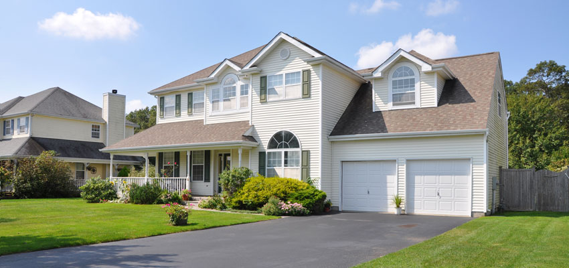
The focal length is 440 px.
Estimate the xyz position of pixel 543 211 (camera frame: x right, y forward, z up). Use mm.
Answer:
(10949, 18422, -3272)

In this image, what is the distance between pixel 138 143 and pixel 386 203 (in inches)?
539

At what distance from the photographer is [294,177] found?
19.0 m

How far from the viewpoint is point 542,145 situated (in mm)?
31266

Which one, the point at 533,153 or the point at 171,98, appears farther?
the point at 533,153

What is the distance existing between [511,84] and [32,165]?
171 feet

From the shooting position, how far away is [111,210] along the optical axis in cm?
1762

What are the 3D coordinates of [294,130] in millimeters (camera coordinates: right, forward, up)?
(459, 19250, 163)

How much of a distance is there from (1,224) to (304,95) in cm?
1197

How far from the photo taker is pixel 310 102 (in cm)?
1894

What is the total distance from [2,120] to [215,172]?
69.7 feet

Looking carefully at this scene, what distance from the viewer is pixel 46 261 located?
7988mm

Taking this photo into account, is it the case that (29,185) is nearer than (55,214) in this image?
No

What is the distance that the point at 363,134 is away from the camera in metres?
18.3

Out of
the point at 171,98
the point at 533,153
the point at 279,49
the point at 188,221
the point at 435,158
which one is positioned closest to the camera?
the point at 188,221

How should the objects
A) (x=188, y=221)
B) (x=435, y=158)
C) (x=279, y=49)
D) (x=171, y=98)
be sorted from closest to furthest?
(x=188, y=221)
(x=435, y=158)
(x=279, y=49)
(x=171, y=98)

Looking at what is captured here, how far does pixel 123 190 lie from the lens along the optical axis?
22.4 metres

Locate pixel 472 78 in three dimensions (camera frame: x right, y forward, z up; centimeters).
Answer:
(833, 1925, 247)

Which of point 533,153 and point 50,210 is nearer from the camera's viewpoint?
point 50,210

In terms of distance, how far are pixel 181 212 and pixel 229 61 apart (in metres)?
10.4

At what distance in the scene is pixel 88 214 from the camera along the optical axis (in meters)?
16.2

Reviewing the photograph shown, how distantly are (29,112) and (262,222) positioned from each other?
23.9m

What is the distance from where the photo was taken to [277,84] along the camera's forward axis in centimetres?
2006
